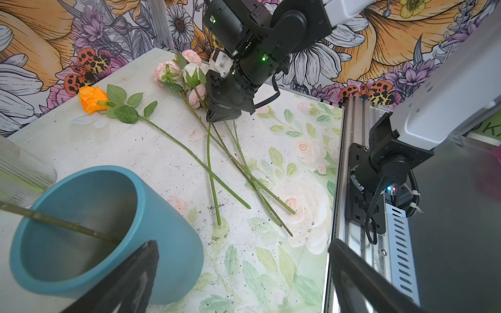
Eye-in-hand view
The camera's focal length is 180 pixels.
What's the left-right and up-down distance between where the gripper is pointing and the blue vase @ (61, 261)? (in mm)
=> left by 118 mm / down by 23 mm
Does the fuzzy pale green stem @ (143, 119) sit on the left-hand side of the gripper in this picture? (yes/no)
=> yes
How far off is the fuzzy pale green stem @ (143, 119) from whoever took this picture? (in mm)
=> roughly 443 mm
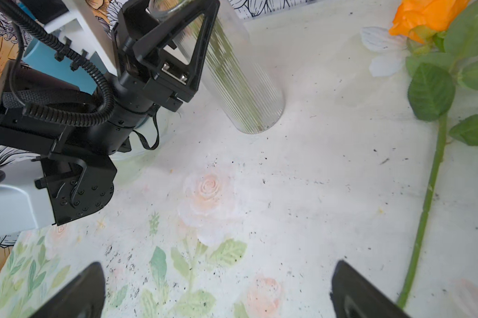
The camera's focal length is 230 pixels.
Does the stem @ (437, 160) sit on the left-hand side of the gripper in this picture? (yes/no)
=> no
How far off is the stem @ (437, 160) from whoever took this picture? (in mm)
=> roughly 222 mm
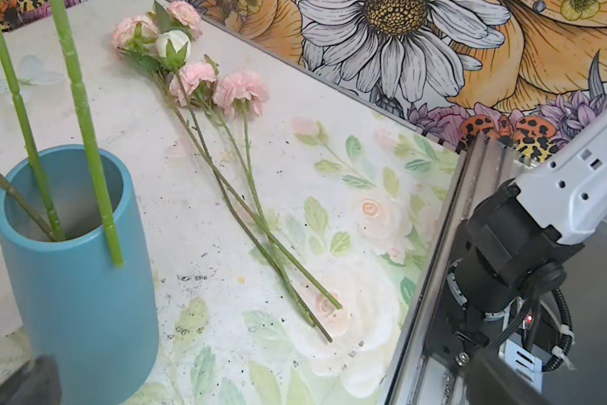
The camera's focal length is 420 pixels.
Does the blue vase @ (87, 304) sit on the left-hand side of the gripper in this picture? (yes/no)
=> yes
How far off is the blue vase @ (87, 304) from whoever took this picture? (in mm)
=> roughly 247 mm
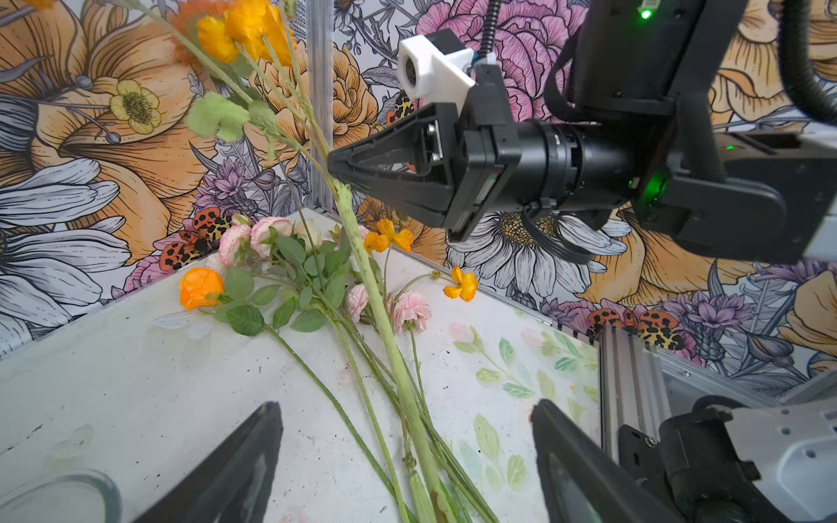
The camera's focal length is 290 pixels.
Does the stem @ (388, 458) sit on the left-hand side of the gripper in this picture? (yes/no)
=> yes
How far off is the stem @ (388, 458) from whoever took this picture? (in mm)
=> roughly 344 mm
